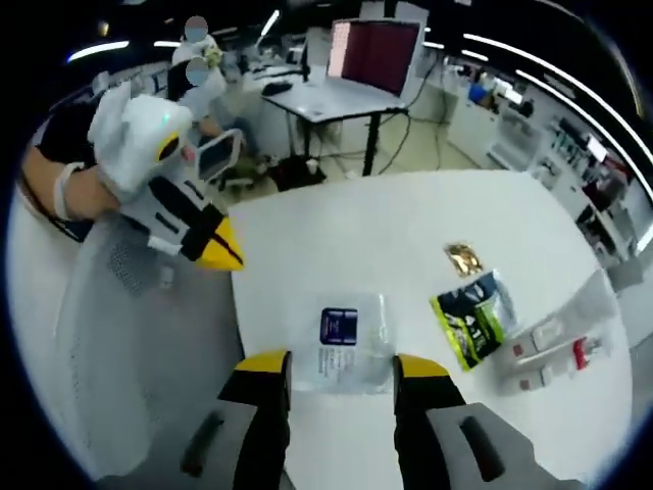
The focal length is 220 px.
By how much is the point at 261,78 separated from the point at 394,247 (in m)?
1.293

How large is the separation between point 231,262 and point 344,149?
6.413ft

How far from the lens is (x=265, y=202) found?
0.374 metres

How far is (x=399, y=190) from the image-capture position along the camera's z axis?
42.0cm

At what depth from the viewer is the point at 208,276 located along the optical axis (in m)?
0.269

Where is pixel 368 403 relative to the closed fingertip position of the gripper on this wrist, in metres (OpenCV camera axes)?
(0.021, 0.110, 0.071)

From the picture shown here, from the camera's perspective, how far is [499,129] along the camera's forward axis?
122.9 centimetres

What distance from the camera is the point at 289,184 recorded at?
1510mm

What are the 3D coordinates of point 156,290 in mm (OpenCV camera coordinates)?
(-278, 53, 236)

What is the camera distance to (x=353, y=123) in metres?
1.649

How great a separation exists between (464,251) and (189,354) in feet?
1.472

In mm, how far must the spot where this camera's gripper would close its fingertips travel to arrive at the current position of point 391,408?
144

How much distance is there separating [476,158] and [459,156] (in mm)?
259

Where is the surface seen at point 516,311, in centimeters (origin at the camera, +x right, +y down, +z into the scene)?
(30.1, 9.7, 26.8)

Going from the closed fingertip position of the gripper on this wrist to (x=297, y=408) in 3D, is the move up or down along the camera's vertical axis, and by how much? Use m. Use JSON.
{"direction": "down", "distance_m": 0.113}

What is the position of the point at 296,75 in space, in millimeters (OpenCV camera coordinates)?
(-265, -1088, 946)

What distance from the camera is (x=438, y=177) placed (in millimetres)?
474

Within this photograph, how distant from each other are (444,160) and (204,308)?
2.572 metres

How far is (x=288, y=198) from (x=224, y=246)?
0.218m

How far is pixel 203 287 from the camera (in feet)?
0.844

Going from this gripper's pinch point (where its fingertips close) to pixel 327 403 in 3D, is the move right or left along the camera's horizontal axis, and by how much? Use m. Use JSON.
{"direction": "left", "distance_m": 0.026}

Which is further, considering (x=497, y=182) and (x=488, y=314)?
(x=497, y=182)

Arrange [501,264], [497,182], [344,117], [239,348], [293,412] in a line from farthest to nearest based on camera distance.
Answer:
[497,182], [344,117], [501,264], [239,348], [293,412]

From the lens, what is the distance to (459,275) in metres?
0.307

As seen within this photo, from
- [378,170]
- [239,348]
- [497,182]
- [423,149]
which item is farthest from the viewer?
[423,149]

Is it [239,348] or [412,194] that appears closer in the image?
[239,348]
